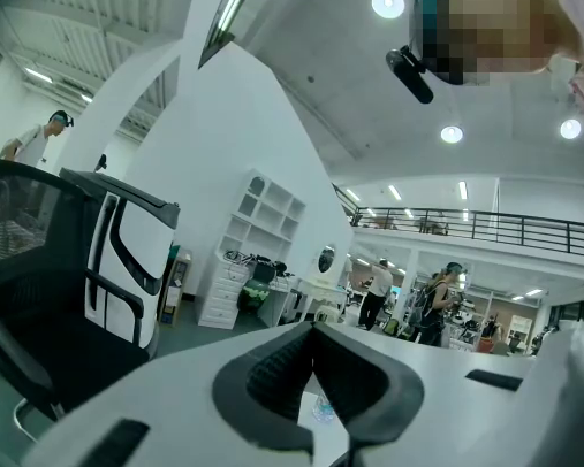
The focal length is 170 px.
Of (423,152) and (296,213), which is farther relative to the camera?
(423,152)

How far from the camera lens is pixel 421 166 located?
4.602m

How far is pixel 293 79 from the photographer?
4428 mm

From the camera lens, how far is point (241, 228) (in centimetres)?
212.7

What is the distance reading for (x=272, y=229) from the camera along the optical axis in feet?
7.740

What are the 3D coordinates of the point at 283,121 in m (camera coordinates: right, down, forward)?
(-0.149, -1.726, 2.414)

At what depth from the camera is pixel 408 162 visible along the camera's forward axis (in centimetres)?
491.4

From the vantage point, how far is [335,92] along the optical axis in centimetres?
433.9

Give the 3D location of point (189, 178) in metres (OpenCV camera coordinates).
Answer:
(-1.212, -0.644, 1.871)

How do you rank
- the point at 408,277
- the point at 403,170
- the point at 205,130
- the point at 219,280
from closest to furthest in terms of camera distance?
the point at 219,280
the point at 205,130
the point at 408,277
the point at 403,170

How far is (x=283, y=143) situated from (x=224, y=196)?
3.931ft

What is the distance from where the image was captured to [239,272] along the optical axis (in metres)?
1.752

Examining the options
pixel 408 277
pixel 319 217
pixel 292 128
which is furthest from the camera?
pixel 408 277

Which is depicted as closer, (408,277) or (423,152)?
(408,277)

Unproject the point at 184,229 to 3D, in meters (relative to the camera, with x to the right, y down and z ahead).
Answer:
(-1.270, -0.053, 1.911)

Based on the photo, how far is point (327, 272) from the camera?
332.2 centimetres

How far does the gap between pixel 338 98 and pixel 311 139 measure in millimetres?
2060

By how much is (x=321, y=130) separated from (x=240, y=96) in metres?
4.646

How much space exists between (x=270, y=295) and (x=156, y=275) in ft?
5.931

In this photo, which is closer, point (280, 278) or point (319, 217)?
point (280, 278)

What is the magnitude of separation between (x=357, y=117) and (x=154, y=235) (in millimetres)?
6299

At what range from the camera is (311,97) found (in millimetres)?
4854

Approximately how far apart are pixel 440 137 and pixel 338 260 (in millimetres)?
5002
